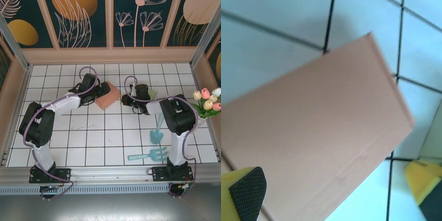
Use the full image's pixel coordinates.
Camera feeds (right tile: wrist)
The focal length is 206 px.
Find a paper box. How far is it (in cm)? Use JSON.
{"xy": [307, 148], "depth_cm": 14.9}
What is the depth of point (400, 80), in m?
0.258
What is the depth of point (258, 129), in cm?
13.4
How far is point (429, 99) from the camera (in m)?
0.284
